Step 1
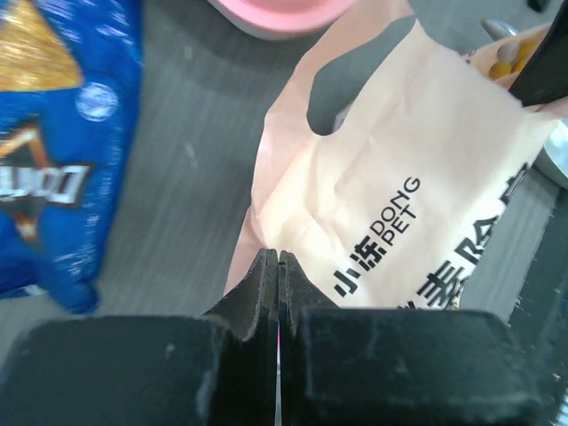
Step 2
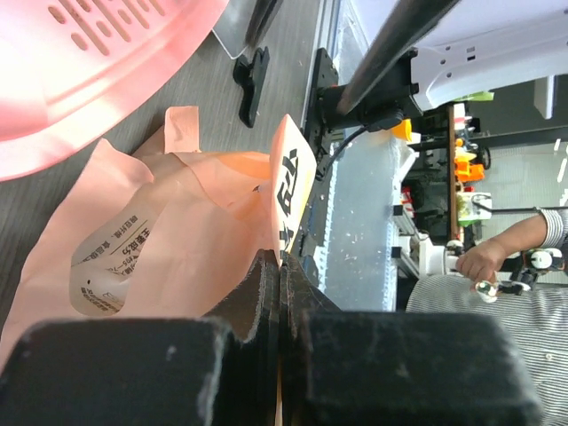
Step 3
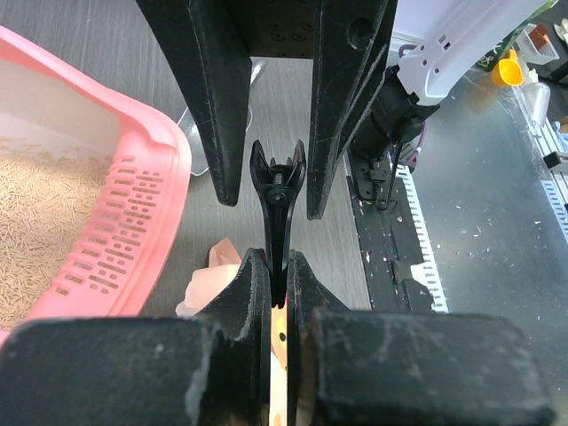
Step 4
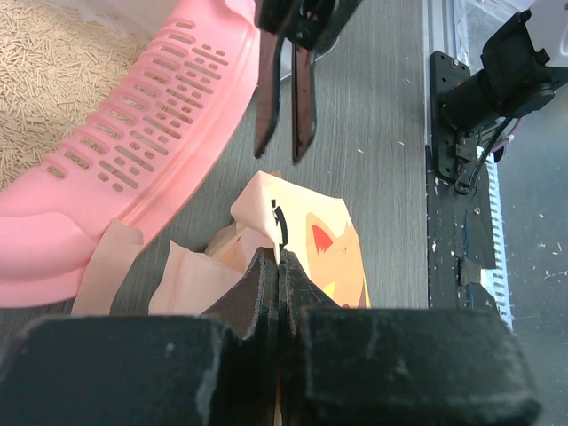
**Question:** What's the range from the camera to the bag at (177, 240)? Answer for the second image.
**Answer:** About 0.148 meters.

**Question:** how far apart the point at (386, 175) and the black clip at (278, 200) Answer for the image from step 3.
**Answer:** About 0.447 meters.

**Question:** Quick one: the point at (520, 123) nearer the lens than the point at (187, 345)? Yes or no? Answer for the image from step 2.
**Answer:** No.

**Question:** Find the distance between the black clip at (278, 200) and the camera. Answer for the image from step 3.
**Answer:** About 0.144 meters.

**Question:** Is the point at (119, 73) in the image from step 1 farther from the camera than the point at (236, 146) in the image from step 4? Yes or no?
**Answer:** No.

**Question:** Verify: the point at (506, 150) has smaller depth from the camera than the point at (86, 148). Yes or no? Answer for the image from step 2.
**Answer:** No.

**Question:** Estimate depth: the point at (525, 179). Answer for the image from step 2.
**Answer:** About 3.188 meters.

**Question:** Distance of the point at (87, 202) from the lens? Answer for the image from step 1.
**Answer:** About 0.254 meters.

